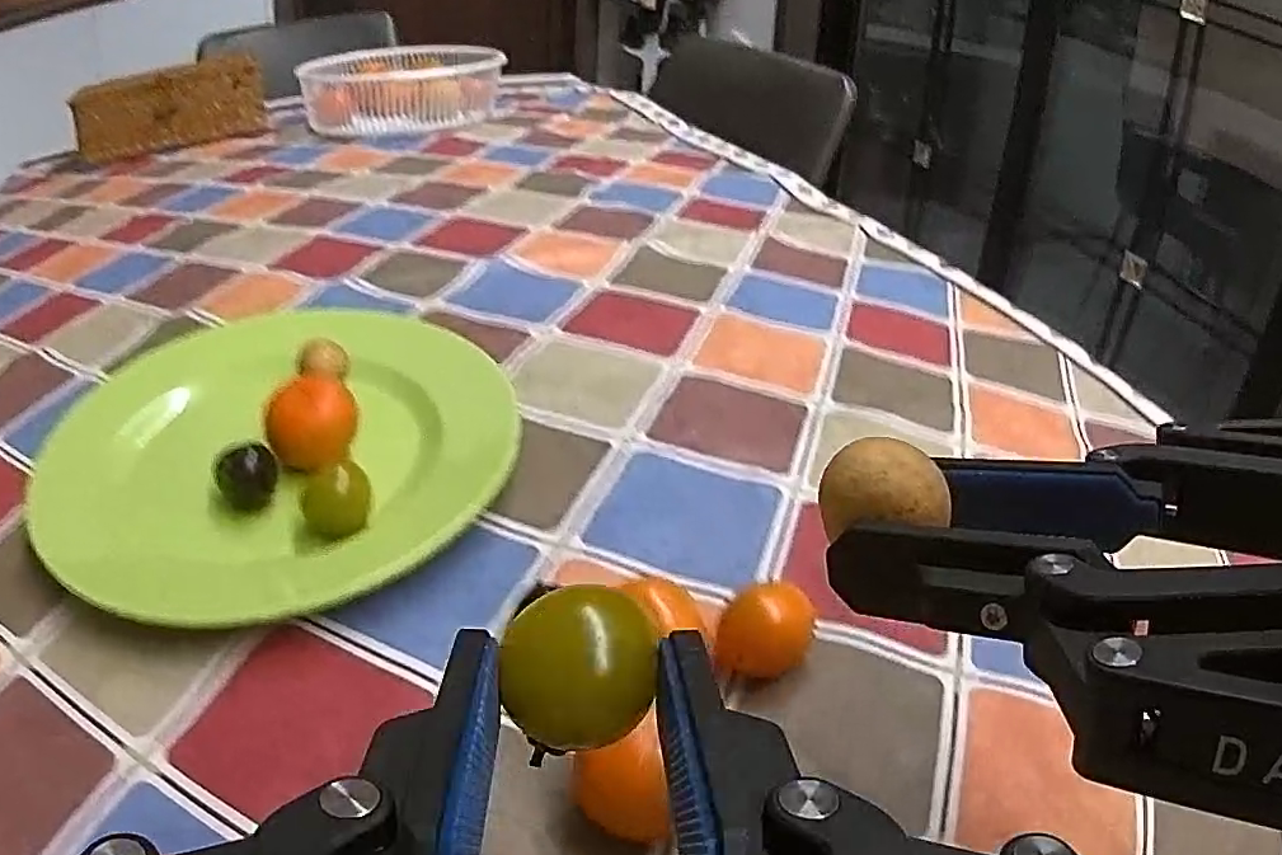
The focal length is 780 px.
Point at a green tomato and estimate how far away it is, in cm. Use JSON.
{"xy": [581, 666], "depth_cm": 11.6}
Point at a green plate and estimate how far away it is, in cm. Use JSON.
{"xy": [142, 520], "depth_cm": 28.4}
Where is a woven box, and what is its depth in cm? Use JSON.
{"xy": [168, 103], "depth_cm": 79.7}
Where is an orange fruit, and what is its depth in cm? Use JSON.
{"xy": [310, 421], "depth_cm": 30.0}
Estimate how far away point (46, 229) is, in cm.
61.7
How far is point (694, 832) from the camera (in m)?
0.081
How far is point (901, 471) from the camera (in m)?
0.148
